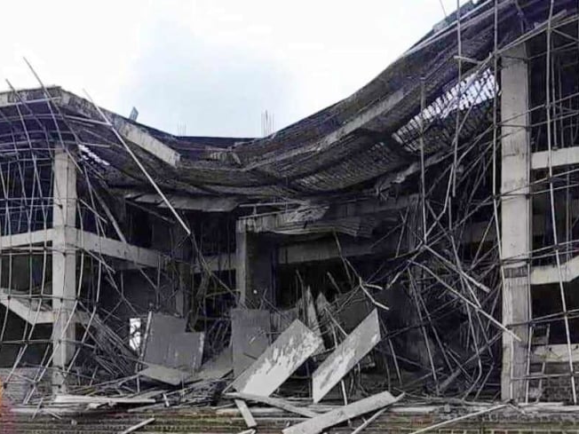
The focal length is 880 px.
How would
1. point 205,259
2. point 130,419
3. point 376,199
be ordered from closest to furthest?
point 130,419, point 376,199, point 205,259

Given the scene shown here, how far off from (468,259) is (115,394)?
630 cm

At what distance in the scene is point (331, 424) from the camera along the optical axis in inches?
426

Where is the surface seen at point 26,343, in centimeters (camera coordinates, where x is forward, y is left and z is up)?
(1504, 452, -216)

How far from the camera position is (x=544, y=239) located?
13258 mm

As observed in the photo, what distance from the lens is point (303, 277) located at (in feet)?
58.6

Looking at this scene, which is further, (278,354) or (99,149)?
(99,149)

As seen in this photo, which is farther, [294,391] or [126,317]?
[126,317]

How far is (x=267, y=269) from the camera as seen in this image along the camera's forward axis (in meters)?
17.7

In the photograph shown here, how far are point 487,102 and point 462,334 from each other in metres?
3.62

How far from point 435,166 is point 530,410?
512cm

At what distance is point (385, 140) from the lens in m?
13.3

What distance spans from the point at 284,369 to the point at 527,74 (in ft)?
18.0

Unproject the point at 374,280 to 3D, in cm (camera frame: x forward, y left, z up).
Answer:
(1549, -150, -112)

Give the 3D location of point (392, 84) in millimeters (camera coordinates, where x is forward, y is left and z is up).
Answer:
(12416, -1455, 1877)

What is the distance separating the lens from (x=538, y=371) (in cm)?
1148

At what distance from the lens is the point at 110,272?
16780mm

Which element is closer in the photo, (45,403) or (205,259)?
(45,403)

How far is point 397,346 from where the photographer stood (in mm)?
14095

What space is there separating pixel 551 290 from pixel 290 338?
405 centimetres

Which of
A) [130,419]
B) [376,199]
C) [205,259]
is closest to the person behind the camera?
[130,419]

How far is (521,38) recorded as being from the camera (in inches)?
442

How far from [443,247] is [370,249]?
8.89ft
